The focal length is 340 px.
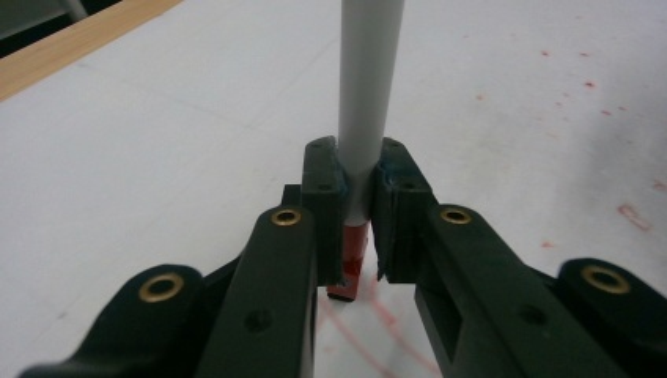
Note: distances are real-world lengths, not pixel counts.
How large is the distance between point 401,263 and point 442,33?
0.23 meters

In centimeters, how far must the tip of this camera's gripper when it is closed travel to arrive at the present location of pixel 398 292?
5.4

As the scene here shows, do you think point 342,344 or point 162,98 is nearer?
point 342,344

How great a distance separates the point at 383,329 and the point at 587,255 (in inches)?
3.71

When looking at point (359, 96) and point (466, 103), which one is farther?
point (466, 103)

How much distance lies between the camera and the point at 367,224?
0.10 metres

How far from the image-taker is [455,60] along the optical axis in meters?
0.24

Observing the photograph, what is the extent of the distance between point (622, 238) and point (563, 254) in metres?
0.03

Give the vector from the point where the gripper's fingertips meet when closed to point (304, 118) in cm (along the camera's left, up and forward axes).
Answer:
(2.2, 3.7, 9.3)

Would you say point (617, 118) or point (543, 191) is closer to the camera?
point (543, 191)

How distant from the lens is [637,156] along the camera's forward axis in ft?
0.58

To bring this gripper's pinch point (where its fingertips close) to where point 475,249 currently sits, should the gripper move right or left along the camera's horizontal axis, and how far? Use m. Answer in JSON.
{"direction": "right", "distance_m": 0.023}

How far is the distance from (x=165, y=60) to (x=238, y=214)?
0.15m

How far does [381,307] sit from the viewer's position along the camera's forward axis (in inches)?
5.00

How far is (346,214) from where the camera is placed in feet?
0.33

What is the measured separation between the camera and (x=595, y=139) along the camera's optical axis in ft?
0.61

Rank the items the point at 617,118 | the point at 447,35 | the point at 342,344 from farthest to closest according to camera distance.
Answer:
the point at 447,35 > the point at 617,118 > the point at 342,344

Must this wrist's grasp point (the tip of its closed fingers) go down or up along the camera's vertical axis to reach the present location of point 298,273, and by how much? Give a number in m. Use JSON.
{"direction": "down", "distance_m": 0.020}

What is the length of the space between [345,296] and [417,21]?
23.6 cm

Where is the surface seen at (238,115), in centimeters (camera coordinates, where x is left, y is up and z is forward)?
(5.7, 4.4, 20.3)

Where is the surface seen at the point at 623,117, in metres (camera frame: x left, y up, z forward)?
(-0.168, 0.042, 0.197)

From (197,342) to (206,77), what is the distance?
0.21 meters

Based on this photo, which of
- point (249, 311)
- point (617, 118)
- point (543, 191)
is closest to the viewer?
point (249, 311)

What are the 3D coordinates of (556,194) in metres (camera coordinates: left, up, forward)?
(-0.107, -0.002, 0.163)

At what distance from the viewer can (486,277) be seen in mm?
59

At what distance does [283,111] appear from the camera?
0.674 ft

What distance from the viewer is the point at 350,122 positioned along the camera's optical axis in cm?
8.5
